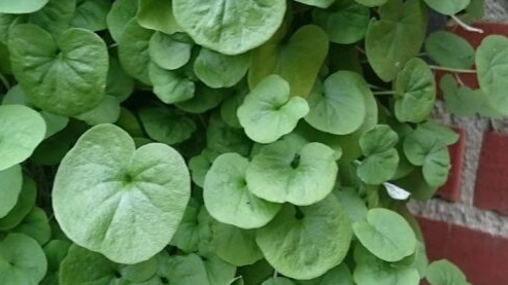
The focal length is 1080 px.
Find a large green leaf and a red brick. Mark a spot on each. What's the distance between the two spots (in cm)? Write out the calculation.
Large green leaf: at (121, 194), depth ≈ 73.7 cm
Red brick: at (454, 170), depth ≈ 98.7 cm
Difference across the image ≈ 28.6 cm
Depth difference = 98.7 - 73.7 = 25.0 cm
Straight-line distance = sqrt(difference across the image^2 + depth difference^2) = sqrt(28.6^2 + 25.0^2) = 38.0 cm
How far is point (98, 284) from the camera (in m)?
0.806
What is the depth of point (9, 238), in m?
0.805
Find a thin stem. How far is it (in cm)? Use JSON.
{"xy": [452, 70], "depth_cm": 84.0}
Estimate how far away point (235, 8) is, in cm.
72.0
